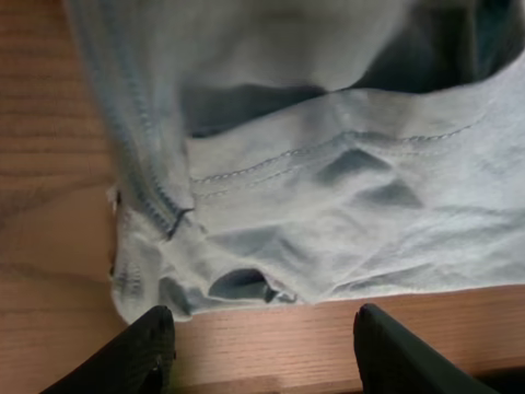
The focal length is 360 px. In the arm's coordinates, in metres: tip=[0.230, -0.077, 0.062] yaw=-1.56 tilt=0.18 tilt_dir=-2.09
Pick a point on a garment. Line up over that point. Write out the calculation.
Garment: at (363, 140)
Going straight down, the gripper lands at: (239, 194)
Error right in the image ≈ 0.052 m
Error up in the image ≈ 0.022 m
Image right, in the arm's axes = (cos(yaw), sin(yaw)) = (cos(-1.56), sin(-1.56)) = (0.011, -1.000)
Image up, in the arm's axes = (-sin(yaw), cos(yaw)) = (1.000, 0.011)
Move = error right · image right + error up · image up = 0.052 · (0.011, -1.000) + 0.022 · (1.000, 0.011) = (0.023, -0.052) m
New position = tip + move = (0.230, -0.077) + (0.023, -0.052) = (0.253, -0.129) m
Distance to move = √(0.023² + (-0.052)²) = 0.057 m
Lined up before the move (within 0.02 m)? 0.057 ≥ 0.02, so no
